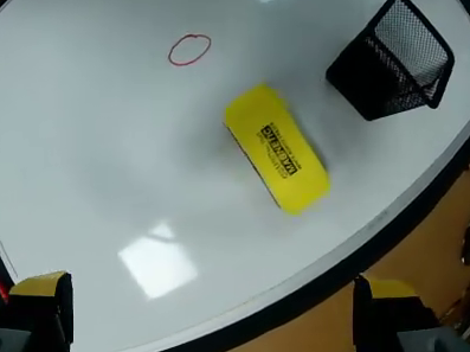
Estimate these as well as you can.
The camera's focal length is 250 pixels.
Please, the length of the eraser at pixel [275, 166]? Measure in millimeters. 111 millimetres
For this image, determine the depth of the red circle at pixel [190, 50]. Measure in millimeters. 230 millimetres
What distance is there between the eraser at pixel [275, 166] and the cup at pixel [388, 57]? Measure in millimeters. 127 millimetres
